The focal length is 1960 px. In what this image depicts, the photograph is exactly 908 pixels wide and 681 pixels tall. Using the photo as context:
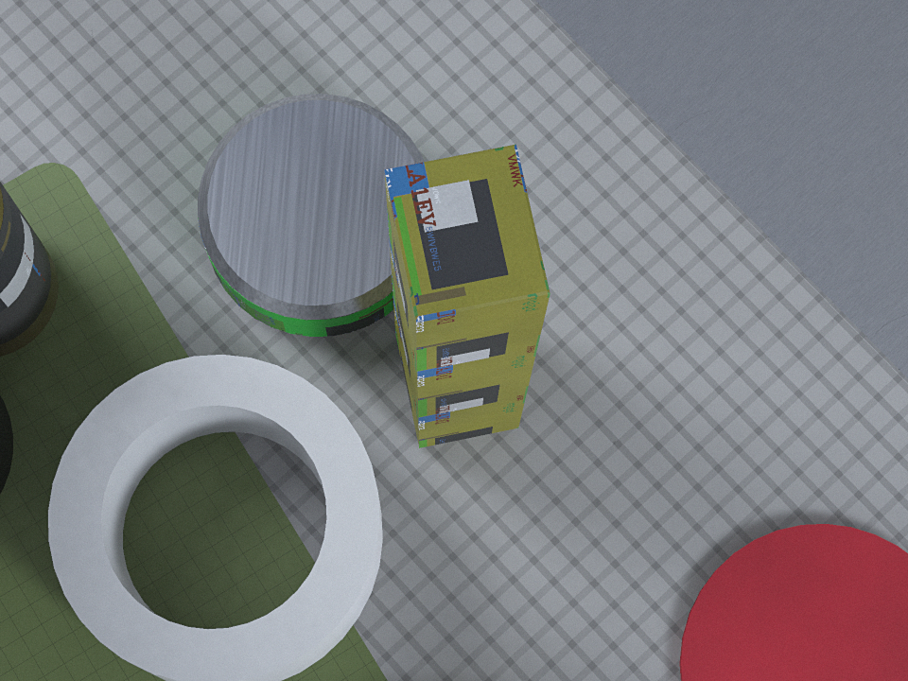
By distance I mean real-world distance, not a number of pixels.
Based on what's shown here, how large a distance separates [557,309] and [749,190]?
0.981 meters

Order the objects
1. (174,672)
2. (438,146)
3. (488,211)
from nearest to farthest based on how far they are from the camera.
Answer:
(488,211) < (174,672) < (438,146)

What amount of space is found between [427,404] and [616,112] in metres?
0.167

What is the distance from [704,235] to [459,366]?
0.575 ft

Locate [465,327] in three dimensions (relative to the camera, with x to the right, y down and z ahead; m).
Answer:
(0.003, -0.004, 0.550)

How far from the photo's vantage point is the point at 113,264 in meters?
0.732

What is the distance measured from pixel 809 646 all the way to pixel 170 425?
0.784ft

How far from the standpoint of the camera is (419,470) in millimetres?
716

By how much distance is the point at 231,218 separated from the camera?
2.298 ft

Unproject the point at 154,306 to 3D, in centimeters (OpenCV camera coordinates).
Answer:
(-11.1, -1.2, 72.8)

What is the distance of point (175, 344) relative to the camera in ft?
2.378

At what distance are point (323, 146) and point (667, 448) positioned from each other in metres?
0.167

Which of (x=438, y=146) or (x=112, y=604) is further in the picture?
(x=438, y=146)

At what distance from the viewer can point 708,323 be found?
2.394ft

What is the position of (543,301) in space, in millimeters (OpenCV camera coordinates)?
(24, -11, 538)

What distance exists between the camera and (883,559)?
2.316 ft

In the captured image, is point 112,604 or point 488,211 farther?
point 112,604

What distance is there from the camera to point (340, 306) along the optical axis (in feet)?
2.279

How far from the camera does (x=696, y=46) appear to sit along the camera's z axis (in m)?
1.710

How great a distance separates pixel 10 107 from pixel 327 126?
0.129 m

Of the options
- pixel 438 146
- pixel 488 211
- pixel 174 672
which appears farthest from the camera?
pixel 438 146

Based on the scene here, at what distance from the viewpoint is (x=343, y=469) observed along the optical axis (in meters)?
0.666

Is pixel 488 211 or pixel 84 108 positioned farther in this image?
pixel 84 108
